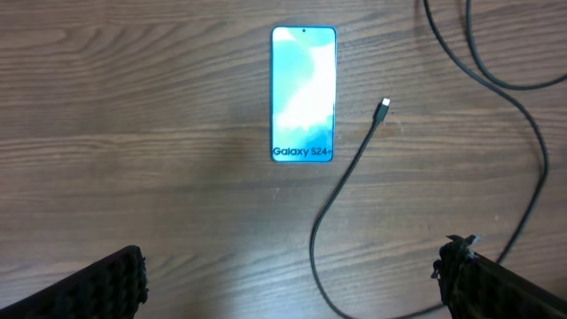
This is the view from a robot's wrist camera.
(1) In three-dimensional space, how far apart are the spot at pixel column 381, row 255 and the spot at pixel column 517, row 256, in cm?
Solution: 18.5cm
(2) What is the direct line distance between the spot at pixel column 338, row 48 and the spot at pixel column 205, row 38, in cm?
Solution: 15.7cm
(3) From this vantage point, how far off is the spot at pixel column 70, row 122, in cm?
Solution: 34.4cm
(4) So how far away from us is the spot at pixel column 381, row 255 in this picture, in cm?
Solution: 37.7cm
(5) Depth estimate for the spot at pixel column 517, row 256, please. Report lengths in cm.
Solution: 38.1cm
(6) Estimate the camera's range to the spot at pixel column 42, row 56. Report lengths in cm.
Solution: 33.3cm
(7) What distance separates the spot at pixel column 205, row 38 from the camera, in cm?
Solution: 33.4cm
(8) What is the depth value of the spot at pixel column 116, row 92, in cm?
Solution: 34.1cm
